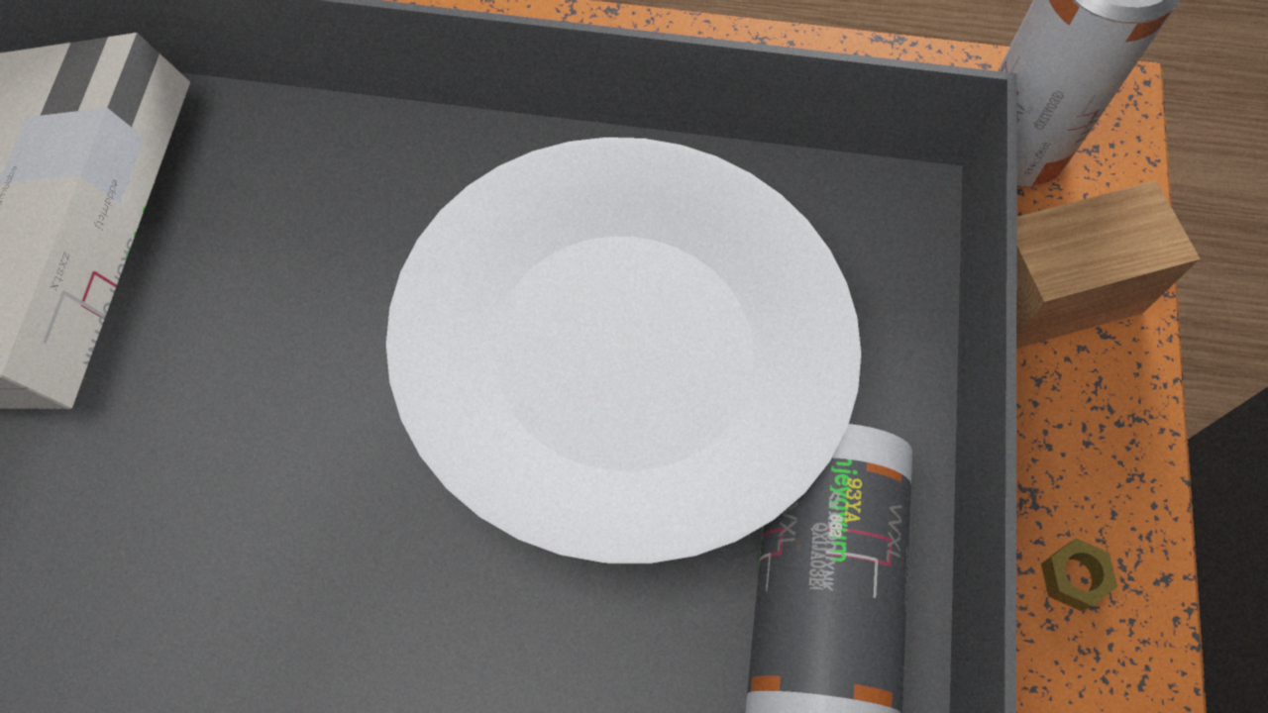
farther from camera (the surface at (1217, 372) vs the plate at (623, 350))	the surface at (1217, 372)
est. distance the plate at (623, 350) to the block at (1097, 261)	0.214 metres
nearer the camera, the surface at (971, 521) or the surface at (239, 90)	the surface at (971, 521)
